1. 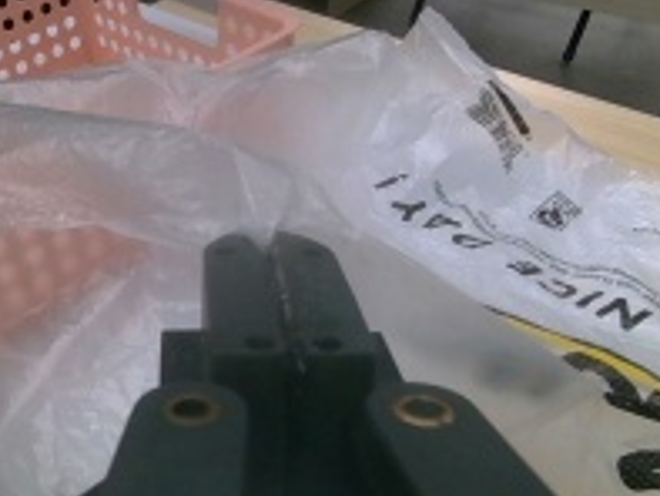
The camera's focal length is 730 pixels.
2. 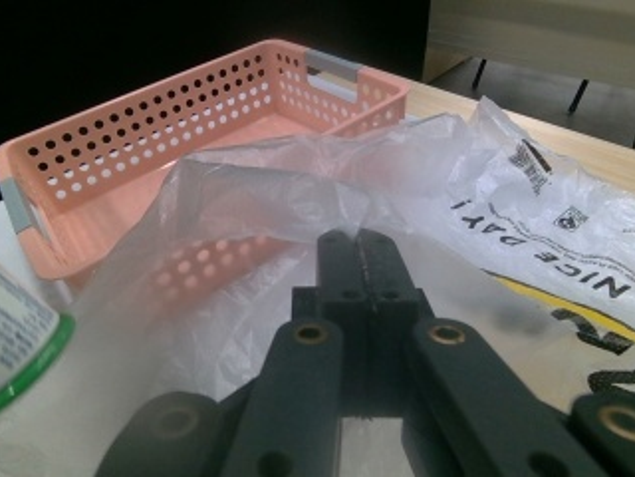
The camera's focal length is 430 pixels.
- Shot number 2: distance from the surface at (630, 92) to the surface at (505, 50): 62.6 centimetres
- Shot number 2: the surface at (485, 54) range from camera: 151.1 centimetres
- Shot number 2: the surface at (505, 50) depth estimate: 145.2 centimetres
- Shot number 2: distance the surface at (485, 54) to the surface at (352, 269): 166.7 centimetres
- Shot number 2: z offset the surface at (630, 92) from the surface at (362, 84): 129.0 centimetres
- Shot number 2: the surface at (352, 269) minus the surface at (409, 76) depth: -133.3 centimetres
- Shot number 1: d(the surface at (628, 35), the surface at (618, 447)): 186.2 centimetres
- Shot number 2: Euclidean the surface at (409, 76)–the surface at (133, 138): 119.7 centimetres
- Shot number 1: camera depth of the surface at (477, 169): 37.4 centimetres
